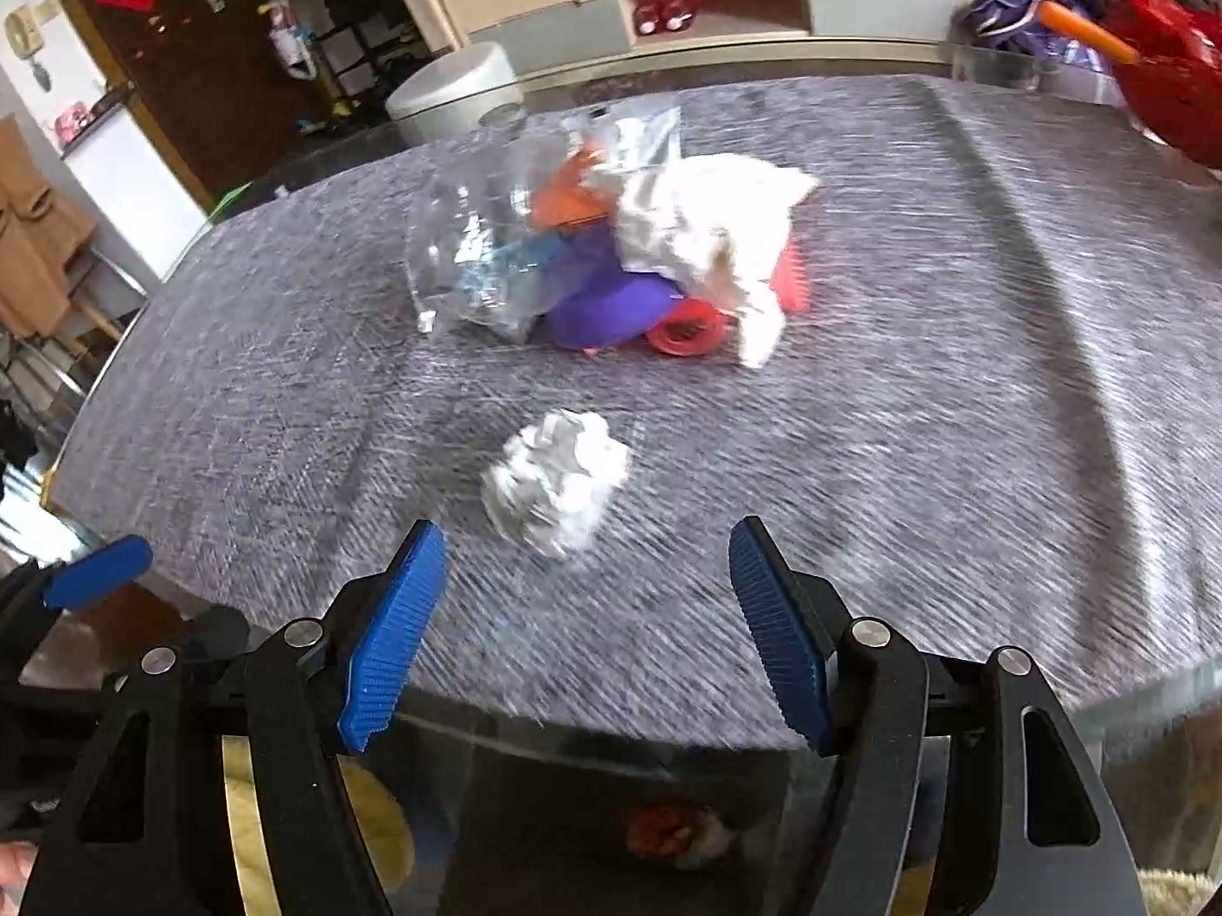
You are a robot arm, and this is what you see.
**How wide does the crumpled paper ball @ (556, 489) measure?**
0.040m

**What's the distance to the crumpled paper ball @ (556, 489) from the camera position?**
0.159m

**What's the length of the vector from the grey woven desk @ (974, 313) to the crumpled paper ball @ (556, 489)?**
0.181m

